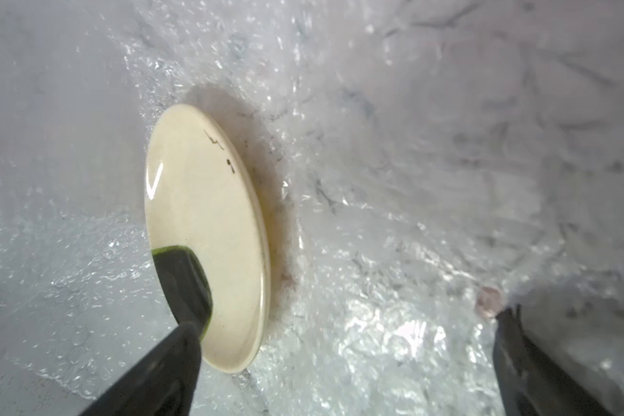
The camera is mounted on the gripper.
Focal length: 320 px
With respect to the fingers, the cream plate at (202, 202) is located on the left.
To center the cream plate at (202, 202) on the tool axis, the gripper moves 97 mm left and 29 mm down.
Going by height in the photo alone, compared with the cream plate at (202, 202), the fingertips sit lower.
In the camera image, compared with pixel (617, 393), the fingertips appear higher.
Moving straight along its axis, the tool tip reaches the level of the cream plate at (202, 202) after 116 mm.
